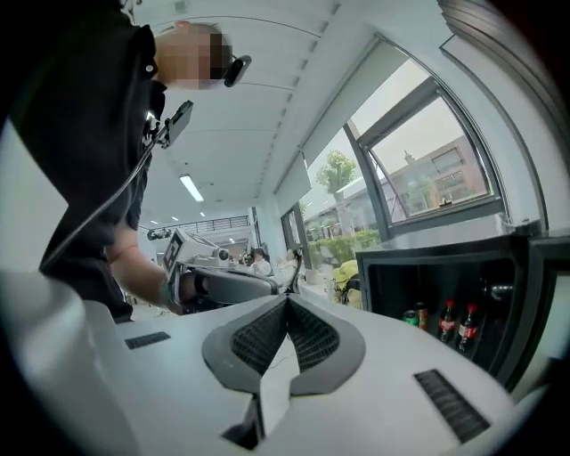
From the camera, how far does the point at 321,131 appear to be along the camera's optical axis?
4.625 ft

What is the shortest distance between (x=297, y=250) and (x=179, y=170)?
8.661ft

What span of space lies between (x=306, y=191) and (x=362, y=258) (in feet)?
5.779

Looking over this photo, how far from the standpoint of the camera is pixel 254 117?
152.3 cm

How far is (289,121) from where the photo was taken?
5.165 ft

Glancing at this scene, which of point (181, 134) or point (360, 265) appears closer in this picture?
point (360, 265)

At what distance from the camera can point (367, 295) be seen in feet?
1.033

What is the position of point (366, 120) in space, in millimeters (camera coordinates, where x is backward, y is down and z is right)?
(-934, -986, 729)

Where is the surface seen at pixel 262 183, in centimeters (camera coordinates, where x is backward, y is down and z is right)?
(-342.6, -119.0, -65.2)

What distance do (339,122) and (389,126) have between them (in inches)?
20.38

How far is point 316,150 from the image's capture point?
1.572 metres

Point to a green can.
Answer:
[411,316]

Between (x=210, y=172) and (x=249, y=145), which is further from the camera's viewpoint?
(x=210, y=172)

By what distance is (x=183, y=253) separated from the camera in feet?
0.529

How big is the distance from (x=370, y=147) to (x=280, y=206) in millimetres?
2324

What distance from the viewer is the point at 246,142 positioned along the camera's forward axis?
6.491 ft

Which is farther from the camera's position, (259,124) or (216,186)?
(216,186)

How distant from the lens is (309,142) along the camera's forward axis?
5.515ft
